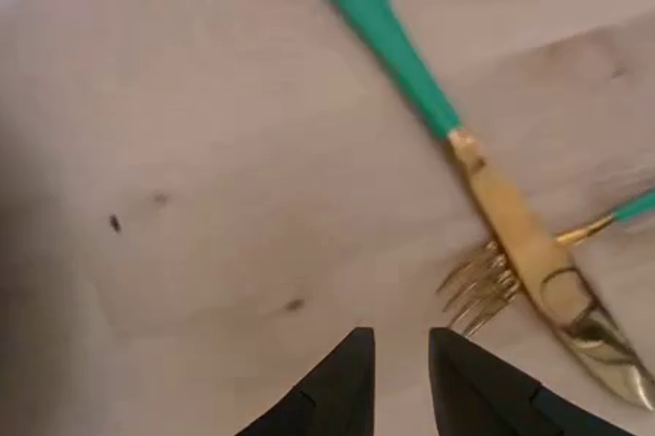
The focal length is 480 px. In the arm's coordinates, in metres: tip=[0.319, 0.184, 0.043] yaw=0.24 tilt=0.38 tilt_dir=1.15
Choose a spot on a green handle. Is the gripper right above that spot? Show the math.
Green handle: pixel (405, 58)
Where the gripper would land: (353, 322)
Error right in the image ≈ 0.015 m
Error up in the image ≈ 0.082 m
Image right, in the arm's axes = (cos(yaw), sin(yaw)) = (cos(0.24), sin(0.24)) = (0.971, 0.238)
Image up, in the arm's axes = (-sin(yaw), cos(yaw)) = (-0.238, 0.971)
Move = error right × image right + error up × image up = 0.015 × (0.971, 0.238) + 0.082 × (-0.238, 0.971) = (-0.005, 0.083) m
Target = tip + move = (0.319, 0.184) + (-0.005, 0.083) = (0.314, 0.267) m
Length of the move = √((-0.005)² + 0.083²) = 0.083 m
Lined up (within 0.02 m)? 0.083 ≥ 0.02, so no
